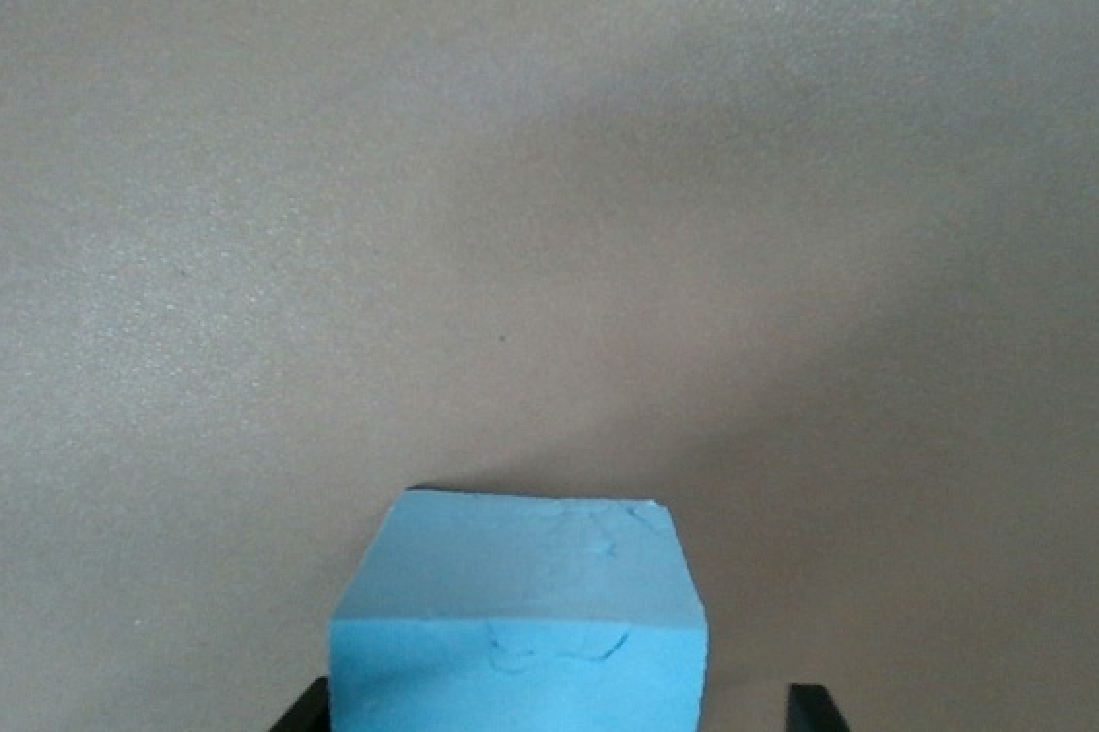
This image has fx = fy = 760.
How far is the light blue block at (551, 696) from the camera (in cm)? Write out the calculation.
Actual size ≈ 5.9 cm
Edge pixels: (333, 696), (699, 696)
Apparent size = 699 − 333 = 366 px
Depth = focal length × actual size / apparent size = 760 × 5.9 / 366 = 12.3 cm
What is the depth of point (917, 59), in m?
0.155
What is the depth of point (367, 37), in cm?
14.7
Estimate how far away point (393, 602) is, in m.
0.122
